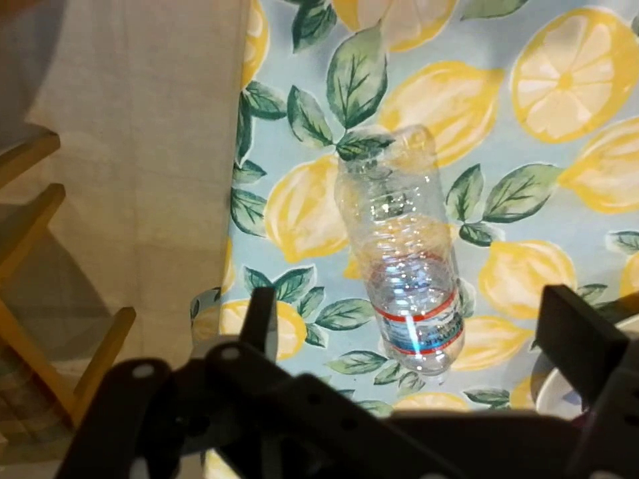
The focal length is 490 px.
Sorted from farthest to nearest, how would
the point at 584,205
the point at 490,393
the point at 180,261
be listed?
the point at 180,261
the point at 490,393
the point at 584,205

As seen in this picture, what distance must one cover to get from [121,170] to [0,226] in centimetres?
40.1

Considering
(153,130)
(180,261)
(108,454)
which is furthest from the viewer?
(180,261)

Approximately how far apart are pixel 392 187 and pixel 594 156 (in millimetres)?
133

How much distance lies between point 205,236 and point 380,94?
3.470 ft

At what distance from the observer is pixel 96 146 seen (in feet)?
3.808

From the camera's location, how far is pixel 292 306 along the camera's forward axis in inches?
15.92

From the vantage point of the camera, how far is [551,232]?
0.356 meters

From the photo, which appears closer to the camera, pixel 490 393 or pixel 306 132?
pixel 306 132

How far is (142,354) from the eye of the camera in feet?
5.088

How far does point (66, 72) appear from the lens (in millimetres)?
1063

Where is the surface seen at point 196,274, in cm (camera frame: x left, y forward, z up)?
(34.7, 137.3, -10.0)

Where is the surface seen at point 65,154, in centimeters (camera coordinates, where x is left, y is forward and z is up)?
(60.9, 117.4, 20.4)

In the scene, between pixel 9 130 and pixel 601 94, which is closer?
pixel 601 94

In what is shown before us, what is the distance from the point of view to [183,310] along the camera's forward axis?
57.06 inches

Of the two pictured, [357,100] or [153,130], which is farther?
[153,130]

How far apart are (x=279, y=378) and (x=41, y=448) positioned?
46.83 inches

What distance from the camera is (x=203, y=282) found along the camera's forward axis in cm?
138.7

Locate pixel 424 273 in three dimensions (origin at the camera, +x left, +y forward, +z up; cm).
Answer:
(-7.4, 34.2, -2.4)

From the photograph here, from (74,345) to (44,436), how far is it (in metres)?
0.560

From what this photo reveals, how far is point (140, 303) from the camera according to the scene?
1437 millimetres

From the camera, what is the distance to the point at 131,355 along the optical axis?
155.5 centimetres

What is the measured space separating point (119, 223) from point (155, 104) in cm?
35.7
